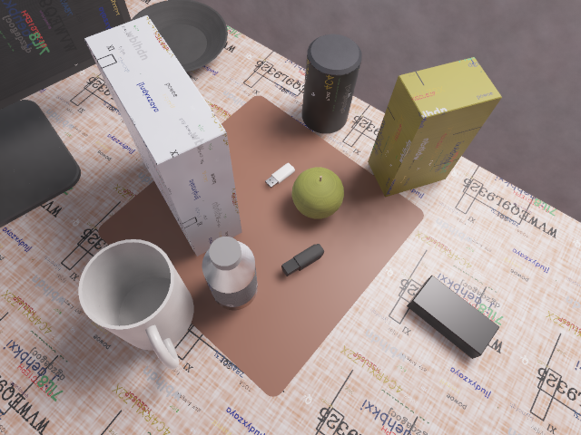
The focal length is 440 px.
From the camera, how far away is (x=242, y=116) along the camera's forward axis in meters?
0.63

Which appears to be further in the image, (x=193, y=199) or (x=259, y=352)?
(x=259, y=352)

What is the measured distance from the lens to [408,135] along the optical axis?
472 mm

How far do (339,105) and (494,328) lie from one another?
32.3 centimetres

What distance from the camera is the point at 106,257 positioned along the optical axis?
42.8 centimetres

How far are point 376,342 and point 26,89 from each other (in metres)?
0.50

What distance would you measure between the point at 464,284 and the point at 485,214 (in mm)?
105

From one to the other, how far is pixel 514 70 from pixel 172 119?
74.8 cm

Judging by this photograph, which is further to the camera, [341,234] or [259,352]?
[341,234]

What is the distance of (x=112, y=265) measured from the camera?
446mm

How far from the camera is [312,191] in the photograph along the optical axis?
1.700 feet

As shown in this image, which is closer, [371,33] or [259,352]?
[259,352]

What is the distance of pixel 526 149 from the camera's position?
98.0 centimetres

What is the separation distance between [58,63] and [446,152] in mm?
469

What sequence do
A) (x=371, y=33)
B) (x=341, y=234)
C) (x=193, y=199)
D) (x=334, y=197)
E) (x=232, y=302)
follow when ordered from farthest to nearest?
1. (x=371, y=33)
2. (x=341, y=234)
3. (x=334, y=197)
4. (x=232, y=302)
5. (x=193, y=199)

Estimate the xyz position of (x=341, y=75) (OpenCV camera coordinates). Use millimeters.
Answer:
(60, -167, 518)

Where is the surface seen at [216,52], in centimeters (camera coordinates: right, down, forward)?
(-11.0, -24.7, 65.8)

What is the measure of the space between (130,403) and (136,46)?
35.9 cm

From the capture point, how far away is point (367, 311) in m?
0.52

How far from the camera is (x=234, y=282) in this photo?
1.418ft

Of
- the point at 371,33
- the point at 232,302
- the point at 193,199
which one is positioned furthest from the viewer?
the point at 371,33

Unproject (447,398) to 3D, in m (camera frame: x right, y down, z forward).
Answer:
(0.170, 0.196, 0.478)

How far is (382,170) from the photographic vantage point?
56.5cm
